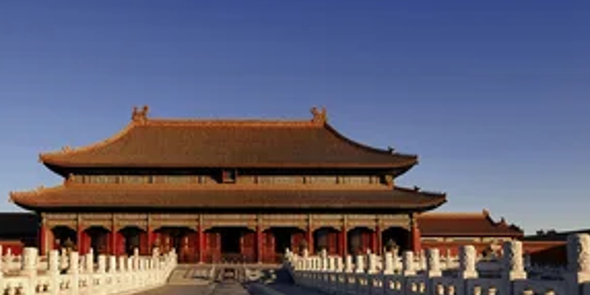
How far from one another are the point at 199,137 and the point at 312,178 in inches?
346

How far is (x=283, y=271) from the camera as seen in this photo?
40235mm

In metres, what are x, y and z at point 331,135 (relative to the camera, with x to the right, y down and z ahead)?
(2.35, -0.81, 51.59)

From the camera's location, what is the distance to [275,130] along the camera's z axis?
52058 mm

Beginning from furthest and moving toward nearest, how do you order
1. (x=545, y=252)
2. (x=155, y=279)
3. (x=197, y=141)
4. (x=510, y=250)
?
(x=197, y=141) > (x=545, y=252) > (x=155, y=279) > (x=510, y=250)

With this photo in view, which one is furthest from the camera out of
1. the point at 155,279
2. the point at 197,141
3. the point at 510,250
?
the point at 197,141

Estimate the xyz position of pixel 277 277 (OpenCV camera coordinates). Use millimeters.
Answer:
(-935, 6742, 40052)

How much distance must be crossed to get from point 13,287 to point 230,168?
32894 millimetres

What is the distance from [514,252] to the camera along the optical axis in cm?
1009

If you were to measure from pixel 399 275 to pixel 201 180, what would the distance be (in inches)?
1223

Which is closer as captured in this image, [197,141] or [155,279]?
[155,279]

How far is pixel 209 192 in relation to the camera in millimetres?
45046

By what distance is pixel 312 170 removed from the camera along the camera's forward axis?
46339 mm

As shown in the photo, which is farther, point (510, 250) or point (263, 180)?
point (263, 180)

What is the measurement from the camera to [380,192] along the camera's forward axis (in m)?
45.9

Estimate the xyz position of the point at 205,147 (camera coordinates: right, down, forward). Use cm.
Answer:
(-581, 1, 4957)

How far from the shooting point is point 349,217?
146 feet

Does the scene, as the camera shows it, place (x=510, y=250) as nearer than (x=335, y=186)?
Yes

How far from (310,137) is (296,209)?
27.8 feet

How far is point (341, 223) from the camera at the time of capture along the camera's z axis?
44.4 meters

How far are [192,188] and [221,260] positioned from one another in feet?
15.2

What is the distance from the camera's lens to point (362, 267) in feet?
71.6

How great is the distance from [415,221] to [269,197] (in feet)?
27.7
